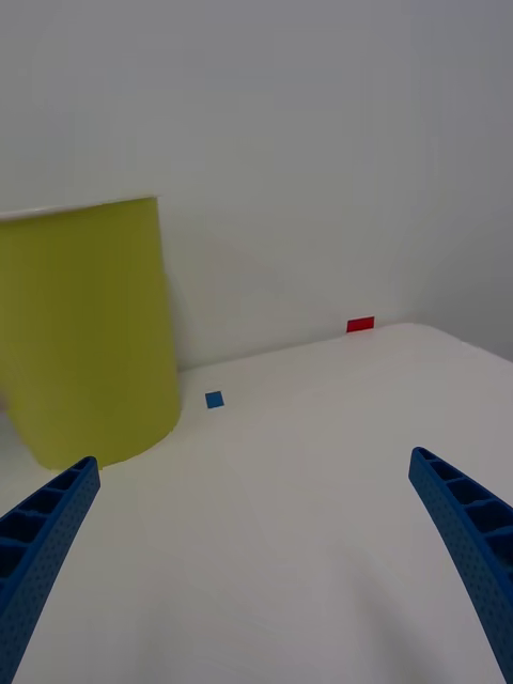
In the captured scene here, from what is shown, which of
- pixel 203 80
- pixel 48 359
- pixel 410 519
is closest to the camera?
pixel 410 519

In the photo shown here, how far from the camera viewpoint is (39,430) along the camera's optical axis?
0.376 meters

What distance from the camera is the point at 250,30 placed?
1.503 feet

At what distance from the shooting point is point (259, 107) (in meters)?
0.490

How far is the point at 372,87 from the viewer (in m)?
0.512

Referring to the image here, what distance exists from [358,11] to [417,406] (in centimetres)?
45.2

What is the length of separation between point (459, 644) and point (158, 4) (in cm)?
58.5

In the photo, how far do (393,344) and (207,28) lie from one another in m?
0.437

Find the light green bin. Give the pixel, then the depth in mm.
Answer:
(87, 332), 343 mm

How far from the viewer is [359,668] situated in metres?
0.205

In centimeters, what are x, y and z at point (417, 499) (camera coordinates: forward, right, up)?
(30.3, 11.8, -11.4)

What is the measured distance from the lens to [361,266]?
60.2 cm

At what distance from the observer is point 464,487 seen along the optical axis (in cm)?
12.2

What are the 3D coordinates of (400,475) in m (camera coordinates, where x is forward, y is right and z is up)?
(0.330, 0.115, -0.105)

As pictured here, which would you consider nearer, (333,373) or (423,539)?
(423,539)

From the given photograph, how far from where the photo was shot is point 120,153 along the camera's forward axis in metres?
0.471

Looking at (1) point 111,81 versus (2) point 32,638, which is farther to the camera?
(1) point 111,81

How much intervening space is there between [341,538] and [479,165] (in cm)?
55.2
